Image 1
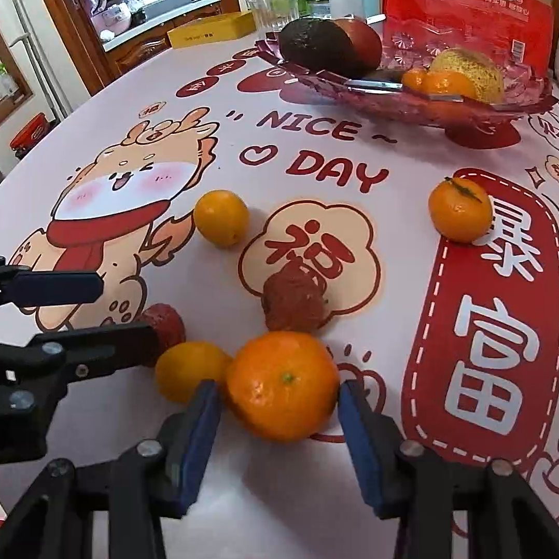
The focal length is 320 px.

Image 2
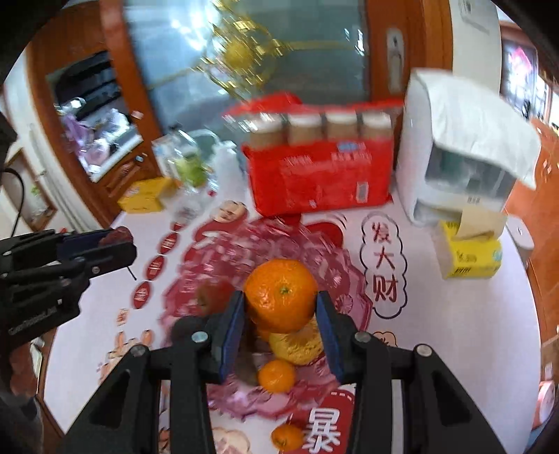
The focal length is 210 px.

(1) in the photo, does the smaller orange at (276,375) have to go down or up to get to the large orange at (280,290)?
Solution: up
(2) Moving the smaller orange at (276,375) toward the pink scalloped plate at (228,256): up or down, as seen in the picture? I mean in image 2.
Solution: up
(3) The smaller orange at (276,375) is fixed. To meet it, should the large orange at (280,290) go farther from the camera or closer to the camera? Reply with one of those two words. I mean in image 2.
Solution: farther
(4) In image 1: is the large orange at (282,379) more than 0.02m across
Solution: yes
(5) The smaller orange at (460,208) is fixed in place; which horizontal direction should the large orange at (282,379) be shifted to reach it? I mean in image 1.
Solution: right
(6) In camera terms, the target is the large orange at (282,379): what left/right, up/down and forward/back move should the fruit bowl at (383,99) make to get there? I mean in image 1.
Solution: left: 0.062m; down: 0.151m; back: 0.047m
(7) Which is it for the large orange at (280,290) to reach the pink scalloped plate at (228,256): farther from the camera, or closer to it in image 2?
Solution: farther
